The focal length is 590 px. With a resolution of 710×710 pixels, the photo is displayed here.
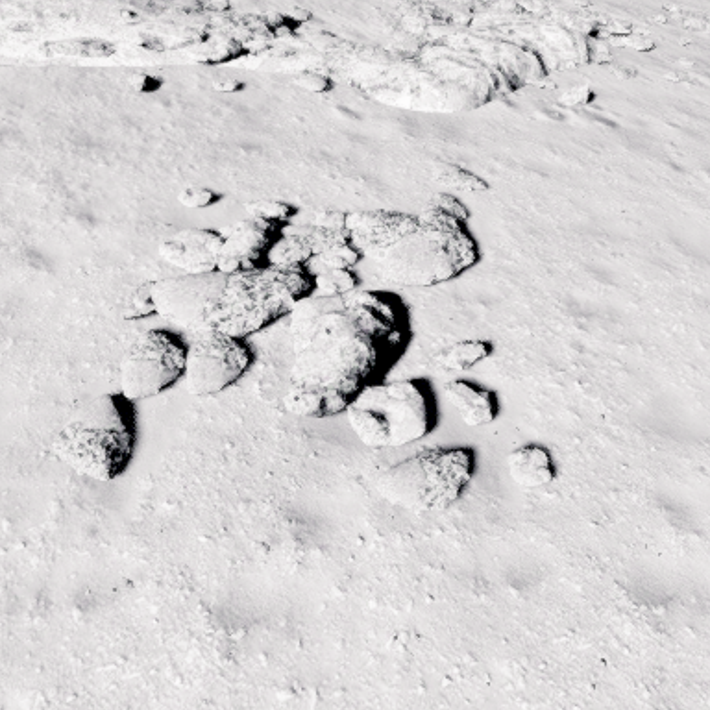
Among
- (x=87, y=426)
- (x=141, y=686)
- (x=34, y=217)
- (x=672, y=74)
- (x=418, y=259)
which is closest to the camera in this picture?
(x=141, y=686)

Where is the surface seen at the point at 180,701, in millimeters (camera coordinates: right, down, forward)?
(-1493, 3056, 5287)

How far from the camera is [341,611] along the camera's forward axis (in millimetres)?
5756

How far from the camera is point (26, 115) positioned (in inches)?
484

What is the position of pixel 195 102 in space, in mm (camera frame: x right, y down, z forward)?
(-3148, -5126, 13020)

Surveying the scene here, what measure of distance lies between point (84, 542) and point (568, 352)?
248 inches

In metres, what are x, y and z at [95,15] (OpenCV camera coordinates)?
(-5.73, -7.65, 14.86)

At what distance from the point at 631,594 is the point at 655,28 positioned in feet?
67.0

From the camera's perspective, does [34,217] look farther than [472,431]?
Yes

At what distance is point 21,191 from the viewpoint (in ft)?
34.5

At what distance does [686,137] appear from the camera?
12.9m

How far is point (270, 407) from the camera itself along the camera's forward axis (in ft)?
24.5

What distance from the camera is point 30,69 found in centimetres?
1372

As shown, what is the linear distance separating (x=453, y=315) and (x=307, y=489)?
343 centimetres

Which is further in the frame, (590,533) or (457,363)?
(457,363)

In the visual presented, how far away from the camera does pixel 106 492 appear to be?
6.70 meters

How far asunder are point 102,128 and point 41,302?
4.88m

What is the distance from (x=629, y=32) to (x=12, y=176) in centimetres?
1733

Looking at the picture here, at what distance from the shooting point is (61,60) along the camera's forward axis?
1398 centimetres

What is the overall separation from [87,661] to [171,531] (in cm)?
132

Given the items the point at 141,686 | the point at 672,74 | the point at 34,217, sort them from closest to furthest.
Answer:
the point at 141,686 < the point at 34,217 < the point at 672,74

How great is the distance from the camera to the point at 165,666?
18.0 ft

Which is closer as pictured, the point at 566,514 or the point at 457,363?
the point at 566,514
